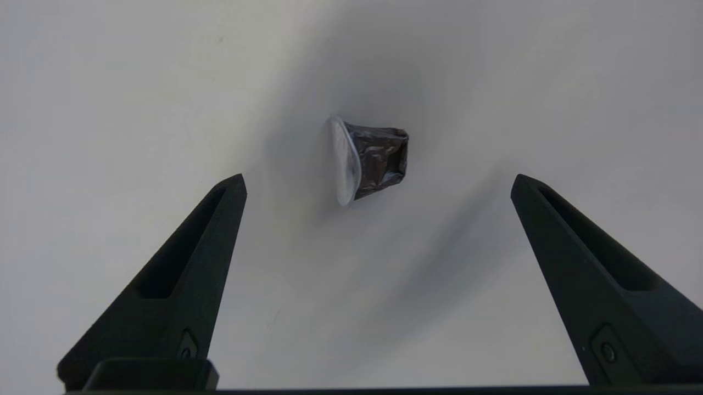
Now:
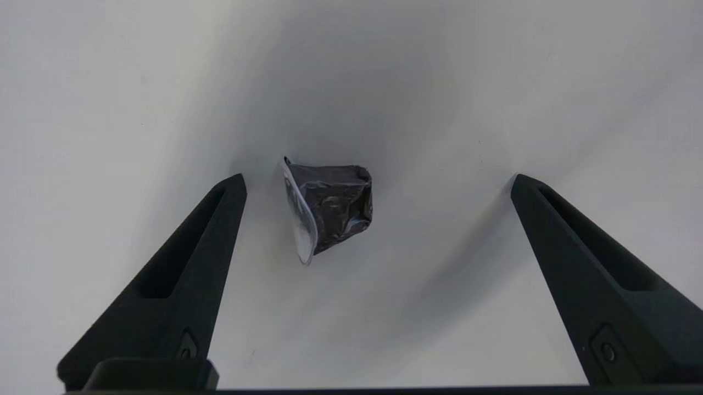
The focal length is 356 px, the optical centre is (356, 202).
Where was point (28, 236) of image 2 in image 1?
[96, 175]
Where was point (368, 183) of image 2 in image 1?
[405, 138]
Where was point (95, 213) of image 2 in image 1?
[158, 158]
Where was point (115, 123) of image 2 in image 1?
[191, 74]
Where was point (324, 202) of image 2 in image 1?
[367, 150]
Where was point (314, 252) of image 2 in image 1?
[355, 196]
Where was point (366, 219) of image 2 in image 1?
[400, 173]
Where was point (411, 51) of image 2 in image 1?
[451, 27]
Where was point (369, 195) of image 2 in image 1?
[405, 150]
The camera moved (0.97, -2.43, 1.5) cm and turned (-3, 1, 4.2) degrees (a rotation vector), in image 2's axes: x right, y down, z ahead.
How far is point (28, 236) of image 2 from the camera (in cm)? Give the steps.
Same point in image 1: (96, 175)
Lens distortion: small
Without the rotation = (96, 175) rotated by (3, -1, -4.2) degrees = (83, 175)
Shift in y = 175 - 236 = -61 px
Pixels from centre = 175 - 202 = -27 px
Depth = (focal length × move down - pixels from centre × move ahead) / shift = (356 × (-2.43) - (-27) × 1.5) / (-61) = (-865.08 - (-40.5)) / (-61) = -824.58 / (-61) = 13.5 cm
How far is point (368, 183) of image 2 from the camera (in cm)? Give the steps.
Same point in image 1: (405, 138)
Lens distortion: small
Without the rotation = (405, 138) rotated by (3, -1, -4.2) degrees = (394, 115)
Shift in y = 115 - 183 = -68 px
Pixels from centre = 115 - 202 = -87 px
Depth = (focal length × move down - pixels from centre × move ahead) / shift = (356 × (-2.43) - (-87) × 1.5) / (-68) = (-865.08 - (-130.5)) / (-68) = -734.58 / (-68) = 10.8 cm
